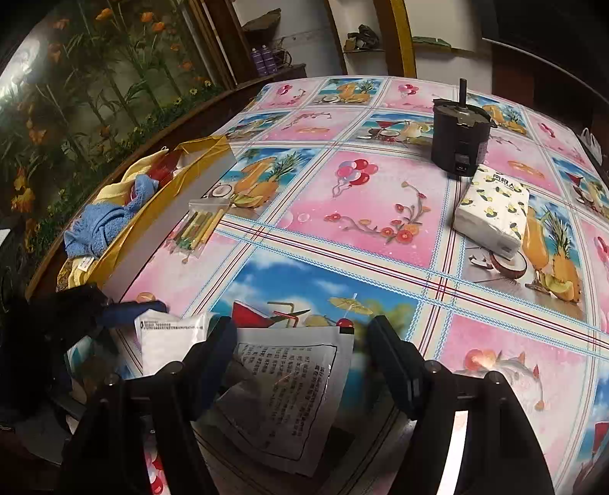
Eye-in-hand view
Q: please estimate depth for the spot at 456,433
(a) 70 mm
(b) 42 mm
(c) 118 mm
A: (a)
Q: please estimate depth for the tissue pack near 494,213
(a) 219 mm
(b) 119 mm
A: (b)
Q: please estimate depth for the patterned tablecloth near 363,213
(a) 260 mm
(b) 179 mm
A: (b)
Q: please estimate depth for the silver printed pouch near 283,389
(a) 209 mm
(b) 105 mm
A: (b)
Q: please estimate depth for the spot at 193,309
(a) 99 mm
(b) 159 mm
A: (b)
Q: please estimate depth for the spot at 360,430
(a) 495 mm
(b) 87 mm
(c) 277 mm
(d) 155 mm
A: (b)
